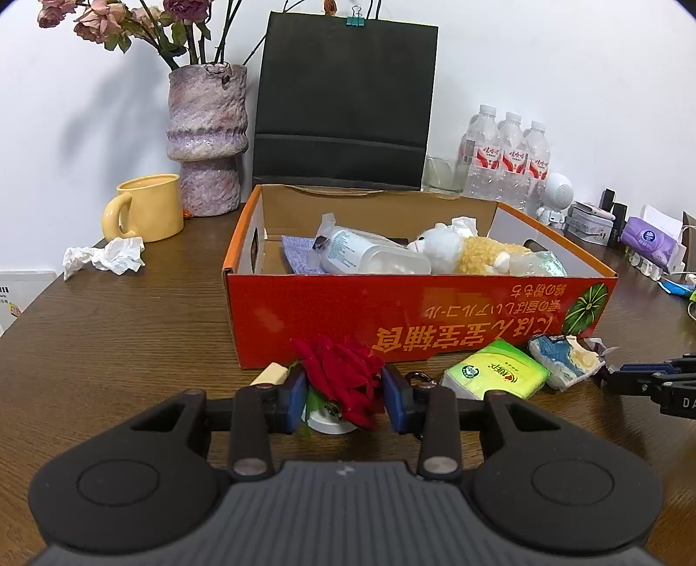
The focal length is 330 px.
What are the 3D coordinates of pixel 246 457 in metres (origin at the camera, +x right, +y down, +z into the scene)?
(-0.022, 0.036, 0.062)

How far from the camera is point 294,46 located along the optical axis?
1.198ft

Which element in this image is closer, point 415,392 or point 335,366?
point 415,392

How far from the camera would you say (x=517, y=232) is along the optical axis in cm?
38.0

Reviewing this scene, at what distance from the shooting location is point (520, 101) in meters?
0.52

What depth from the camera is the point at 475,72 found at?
1.595 feet

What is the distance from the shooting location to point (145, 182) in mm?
400

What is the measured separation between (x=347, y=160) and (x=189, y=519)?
47.5 centimetres

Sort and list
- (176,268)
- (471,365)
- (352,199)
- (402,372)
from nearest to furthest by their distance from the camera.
(471,365) → (402,372) → (176,268) → (352,199)

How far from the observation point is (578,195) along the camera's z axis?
0.63m

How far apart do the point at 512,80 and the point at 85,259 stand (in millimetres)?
779

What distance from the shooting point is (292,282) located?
0.17 metres

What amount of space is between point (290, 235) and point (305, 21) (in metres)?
0.33

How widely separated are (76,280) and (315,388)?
329 mm

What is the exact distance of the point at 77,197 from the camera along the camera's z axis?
0.51 meters

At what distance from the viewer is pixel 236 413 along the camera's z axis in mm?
81

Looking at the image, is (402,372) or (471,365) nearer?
(471,365)

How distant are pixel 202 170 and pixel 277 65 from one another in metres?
0.19

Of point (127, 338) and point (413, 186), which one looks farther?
point (413, 186)

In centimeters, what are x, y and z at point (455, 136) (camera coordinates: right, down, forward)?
(21.2, -30.0, 55.5)

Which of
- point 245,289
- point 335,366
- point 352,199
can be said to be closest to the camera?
point 335,366

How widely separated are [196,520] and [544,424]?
8.6cm

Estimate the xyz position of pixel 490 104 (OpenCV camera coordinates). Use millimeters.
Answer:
(285, -370, 520)
